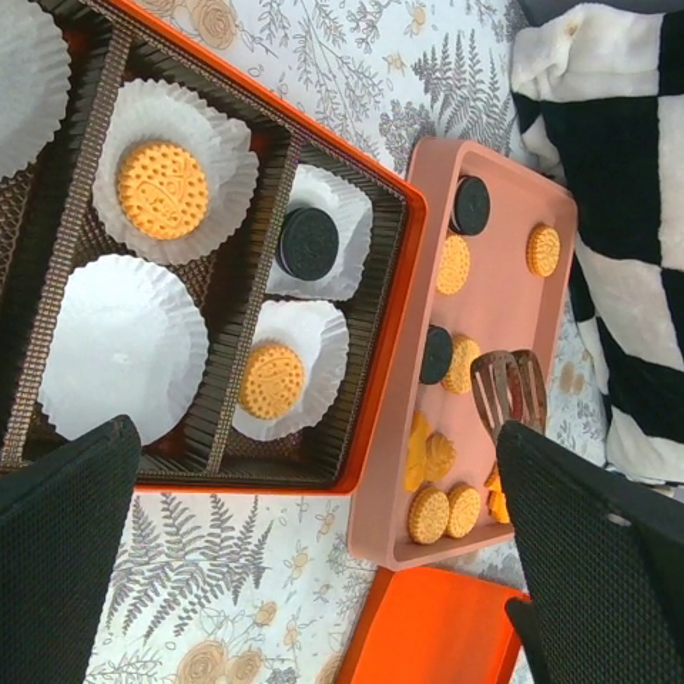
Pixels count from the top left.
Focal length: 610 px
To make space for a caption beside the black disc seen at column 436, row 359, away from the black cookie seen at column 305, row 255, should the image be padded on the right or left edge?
right
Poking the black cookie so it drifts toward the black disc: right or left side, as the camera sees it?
left
